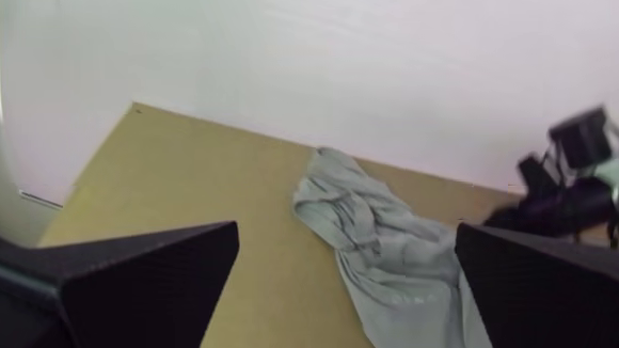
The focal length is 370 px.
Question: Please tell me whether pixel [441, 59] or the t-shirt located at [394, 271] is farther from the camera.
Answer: Pixel [441, 59].

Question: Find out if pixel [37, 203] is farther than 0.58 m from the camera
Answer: Yep.

